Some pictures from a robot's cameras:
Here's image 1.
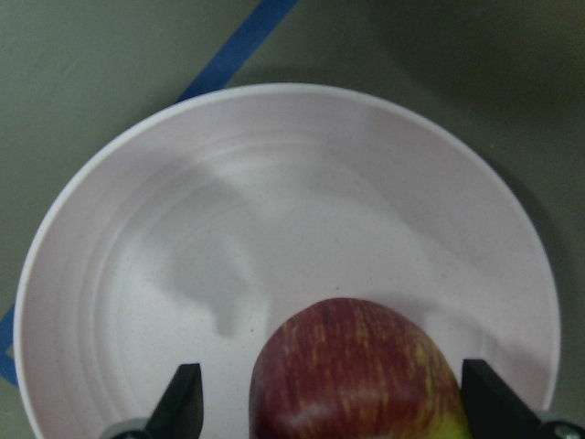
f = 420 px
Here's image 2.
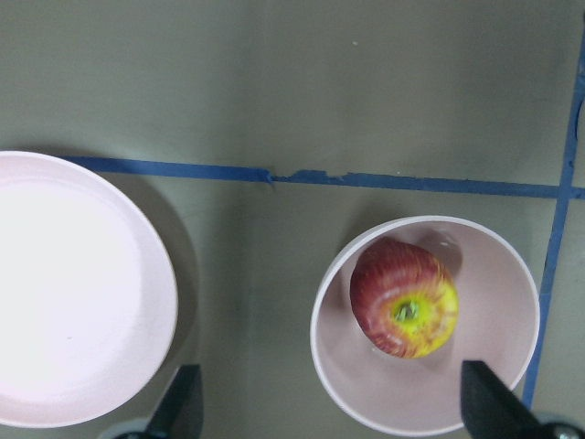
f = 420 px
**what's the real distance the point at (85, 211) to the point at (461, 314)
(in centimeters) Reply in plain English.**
They're about 28.9 cm apart.

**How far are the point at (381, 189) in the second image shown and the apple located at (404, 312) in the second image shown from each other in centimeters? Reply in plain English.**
roughly 9.4 cm

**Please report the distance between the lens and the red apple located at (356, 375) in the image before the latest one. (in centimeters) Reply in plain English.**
Maybe 12.3 cm.

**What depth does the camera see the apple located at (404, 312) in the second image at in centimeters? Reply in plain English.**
Maybe 27.4 cm.

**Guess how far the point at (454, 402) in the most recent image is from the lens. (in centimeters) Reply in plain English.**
29.9 cm, roughly.

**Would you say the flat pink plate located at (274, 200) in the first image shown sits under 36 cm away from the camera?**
Yes

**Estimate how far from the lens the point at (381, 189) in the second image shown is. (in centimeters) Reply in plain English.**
Somewhere near 31.8 cm.

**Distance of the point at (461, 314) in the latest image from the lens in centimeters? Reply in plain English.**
That's 32.6 cm.

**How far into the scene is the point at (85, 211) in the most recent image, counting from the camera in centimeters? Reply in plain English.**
30.1 cm.

